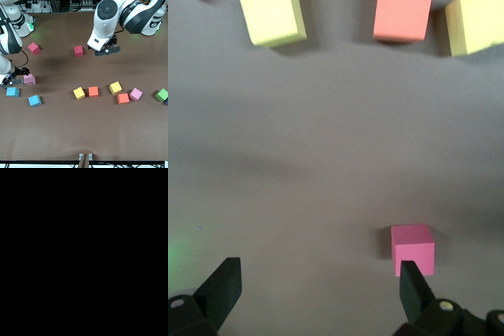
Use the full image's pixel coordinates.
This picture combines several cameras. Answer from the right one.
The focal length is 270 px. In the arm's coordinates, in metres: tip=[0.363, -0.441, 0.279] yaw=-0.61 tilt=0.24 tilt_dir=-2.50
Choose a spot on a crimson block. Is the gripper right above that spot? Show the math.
Crimson block: at (413, 247)
Going straight down, the gripper lands at: (345, 153)
Offset right in the image ~ 0.106 m
Offset up in the image ~ -0.130 m
Image right, in the arm's axes = (cos(yaw), sin(yaw)) = (cos(-0.61), sin(-0.61)) = (0.820, -0.573)
Image up, in the arm's axes = (-sin(yaw), cos(yaw)) = (0.573, 0.820)
Move = offset right * image right + offset up * image up = 0.106 * (0.820, -0.573) + (-0.130) * (0.573, 0.820) = (0.012, -0.167) m
Goal = tip + move = (0.363, -0.441) + (0.012, -0.167) = (0.375, -0.608) m
Distance to move = sqrt(0.012**2 + (-0.167)**2) = 0.167 m
Lined up (within 0.02 m)? 0.167 >= 0.02, so no
